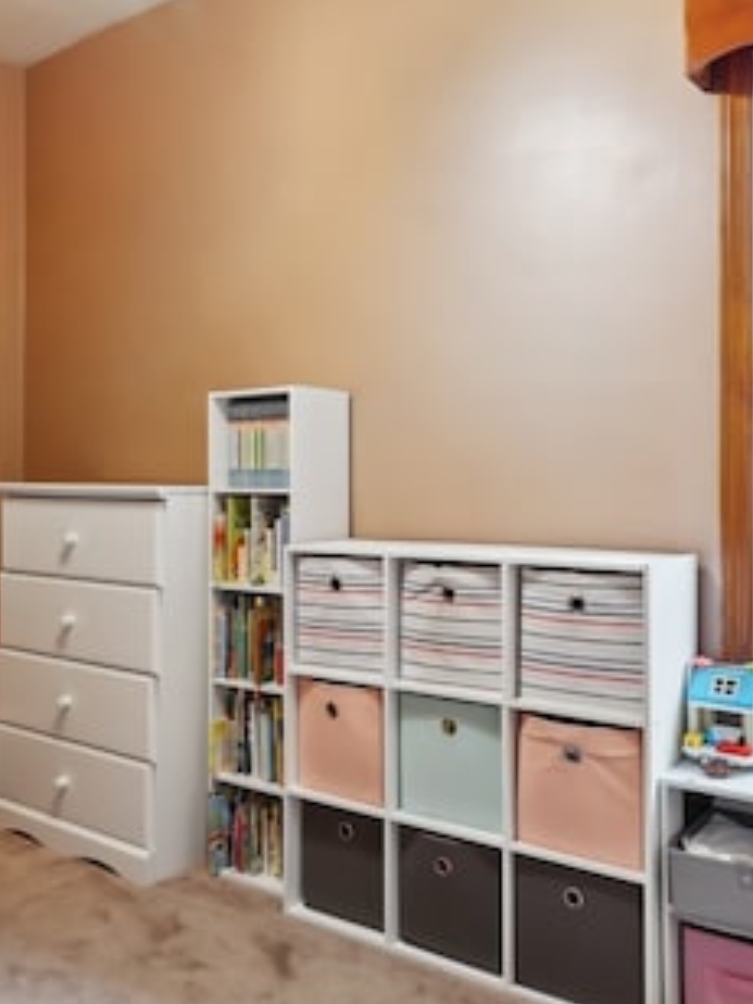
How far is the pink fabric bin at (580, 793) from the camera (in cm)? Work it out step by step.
Endpoints: (582, 723), (582, 860)
Actual size: about 30.3 cm
Apparent size = 860 - 723 = 137 px
Focal length: about 1000 px
Depth = focal length * actual size / apparent size = 1000 * 30.3 / 137 = 221.2 cm
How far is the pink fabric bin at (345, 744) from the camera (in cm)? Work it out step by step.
Endpoints: (340, 684), (340, 799)
Actual size: about 30.3 cm
Apparent size = 799 - 684 = 115 px
Depth = focal length * actual size / apparent size = 1000 * 30.3 / 115 = 263.5 cm
